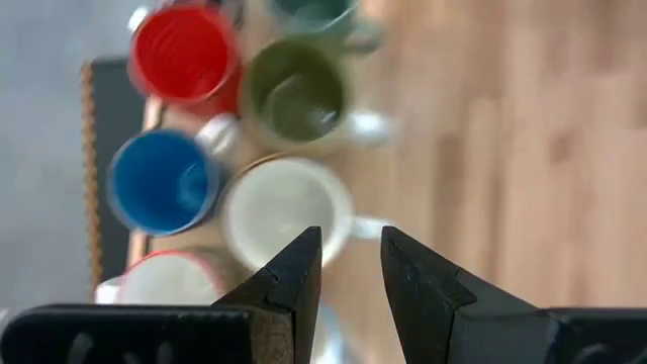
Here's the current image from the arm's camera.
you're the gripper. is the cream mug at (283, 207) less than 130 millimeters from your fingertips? No
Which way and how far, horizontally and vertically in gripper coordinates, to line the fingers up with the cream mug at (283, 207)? Left: 53 millimeters, down: 79 millimeters
